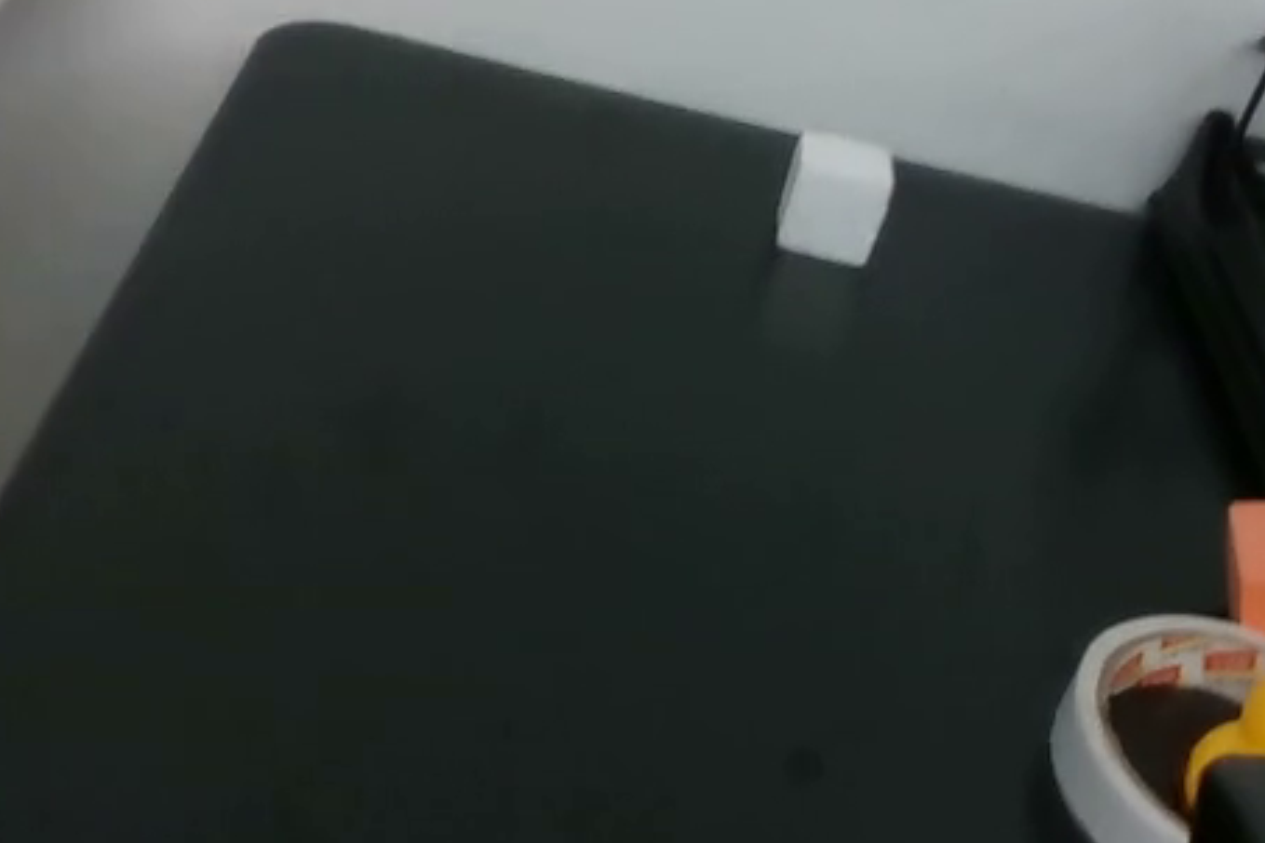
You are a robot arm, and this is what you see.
Q: To approach the tape roll from the side facing the white cube at x=839, y=180, do I come in from the left or right, in the camera view?
A: left
Q: Which wording, closer to or farther from, turns 'the tape roll is ___ the lens than the white cube at x=839, y=180' into an incorrect statement?
A: farther from
Q: Which direction, left or right, is a sideways-moving arm going if it passes over the white cube at x=839, y=180 before the tape roll?
A: right
